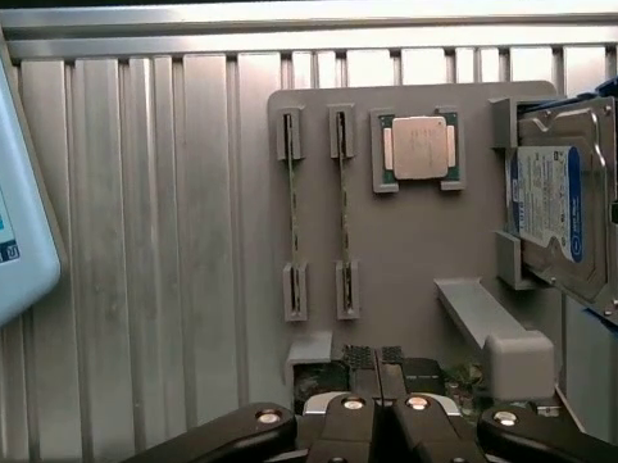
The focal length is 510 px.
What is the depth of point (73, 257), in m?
0.372
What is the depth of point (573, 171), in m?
0.252
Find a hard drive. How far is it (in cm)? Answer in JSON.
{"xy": [591, 159], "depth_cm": 23.5}
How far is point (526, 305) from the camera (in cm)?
36.8
